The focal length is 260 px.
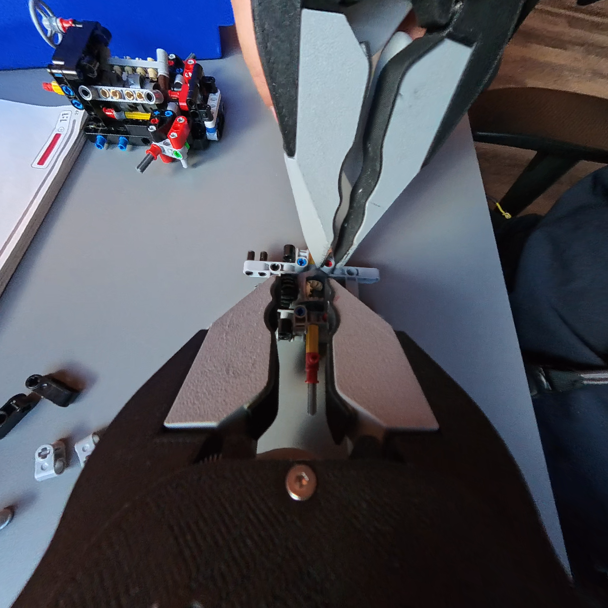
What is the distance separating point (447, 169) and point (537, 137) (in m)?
0.177

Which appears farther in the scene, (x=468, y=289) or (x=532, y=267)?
(x=532, y=267)

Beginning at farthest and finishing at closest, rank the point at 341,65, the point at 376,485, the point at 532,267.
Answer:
the point at 532,267, the point at 341,65, the point at 376,485

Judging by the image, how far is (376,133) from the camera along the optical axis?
0.107 meters

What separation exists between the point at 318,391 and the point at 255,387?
0.087 meters

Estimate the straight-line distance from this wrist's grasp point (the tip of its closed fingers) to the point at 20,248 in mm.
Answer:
176

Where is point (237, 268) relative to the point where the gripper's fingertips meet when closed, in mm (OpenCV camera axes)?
(-45, -9, 21)

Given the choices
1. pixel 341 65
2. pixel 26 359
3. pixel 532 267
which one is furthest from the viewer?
pixel 532 267

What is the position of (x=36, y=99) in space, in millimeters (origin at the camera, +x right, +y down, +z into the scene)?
(-213, -163, 204)

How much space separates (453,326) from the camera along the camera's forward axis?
0.579 ft

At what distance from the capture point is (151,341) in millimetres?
151

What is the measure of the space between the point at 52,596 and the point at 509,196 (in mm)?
611

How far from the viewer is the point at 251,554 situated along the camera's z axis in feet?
0.135

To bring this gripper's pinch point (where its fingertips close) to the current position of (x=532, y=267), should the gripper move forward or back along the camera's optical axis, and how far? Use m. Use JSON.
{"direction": "forward", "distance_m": 0.063}

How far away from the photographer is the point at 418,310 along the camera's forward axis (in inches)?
7.00

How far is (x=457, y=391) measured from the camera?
0.072m

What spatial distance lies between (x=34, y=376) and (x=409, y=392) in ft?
0.586

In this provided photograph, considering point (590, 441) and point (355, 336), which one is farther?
point (590, 441)

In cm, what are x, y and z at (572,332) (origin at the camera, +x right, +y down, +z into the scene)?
(19.0, 2.0, 18.1)

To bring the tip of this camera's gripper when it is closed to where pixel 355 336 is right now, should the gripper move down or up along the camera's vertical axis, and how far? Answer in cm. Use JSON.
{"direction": "down", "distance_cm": 2.7}

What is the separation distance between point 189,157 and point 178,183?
0.091 feet

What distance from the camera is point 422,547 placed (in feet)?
0.137

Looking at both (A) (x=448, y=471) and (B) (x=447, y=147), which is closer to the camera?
(A) (x=448, y=471)

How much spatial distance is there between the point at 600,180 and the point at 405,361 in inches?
11.26

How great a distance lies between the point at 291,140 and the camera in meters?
0.098

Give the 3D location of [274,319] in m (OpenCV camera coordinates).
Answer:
(-0.013, 0.007, 0.107)

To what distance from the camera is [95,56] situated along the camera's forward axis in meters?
0.170
